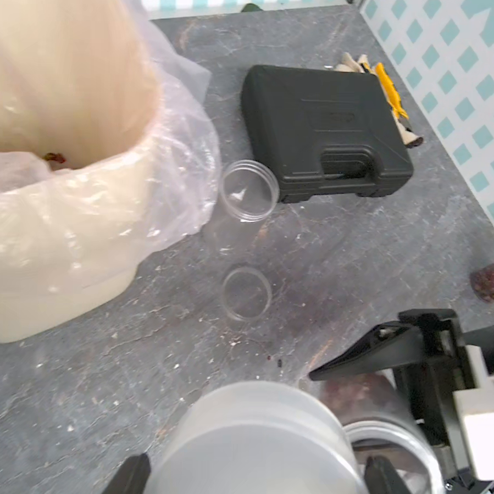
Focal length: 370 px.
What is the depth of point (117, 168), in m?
0.191
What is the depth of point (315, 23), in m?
0.712
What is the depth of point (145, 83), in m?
0.222
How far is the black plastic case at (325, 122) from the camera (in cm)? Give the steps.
Real span ≈ 18.7 cm
Edge pixels: (322, 70), (331, 193)
Span in pixels = √((331 - 322)² + (193 - 70)²) = 123 px
Distance from the camera = focal length × real span / span in pixels = 370 × 18.7 / 123 = 56.3 cm
